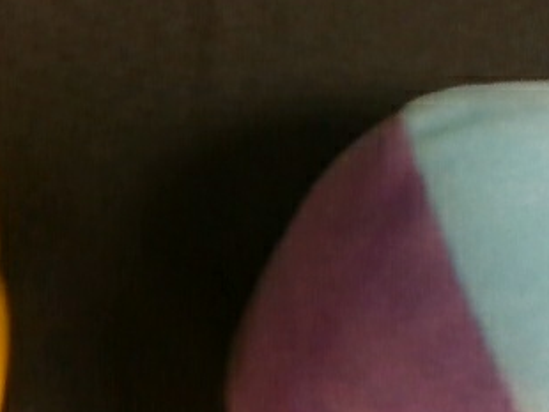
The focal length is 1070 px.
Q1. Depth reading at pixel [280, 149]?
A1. 0.231 meters

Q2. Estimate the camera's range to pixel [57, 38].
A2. 0.228 meters

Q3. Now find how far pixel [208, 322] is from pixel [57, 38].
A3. 0.070 meters

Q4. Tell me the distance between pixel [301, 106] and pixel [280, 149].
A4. 0.010 meters

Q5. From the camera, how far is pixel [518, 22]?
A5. 0.232 meters

